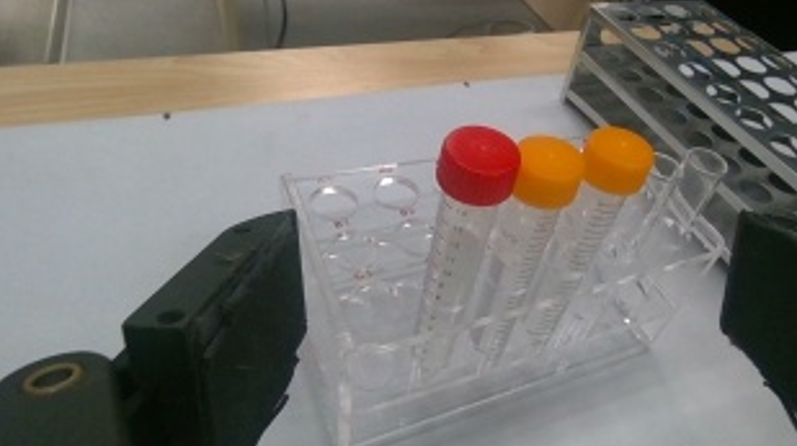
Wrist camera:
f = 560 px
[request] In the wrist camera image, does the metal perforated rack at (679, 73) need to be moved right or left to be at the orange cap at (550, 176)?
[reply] left
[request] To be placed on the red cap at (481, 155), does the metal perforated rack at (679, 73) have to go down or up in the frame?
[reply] down
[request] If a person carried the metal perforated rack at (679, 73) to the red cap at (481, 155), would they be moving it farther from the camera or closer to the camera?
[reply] closer
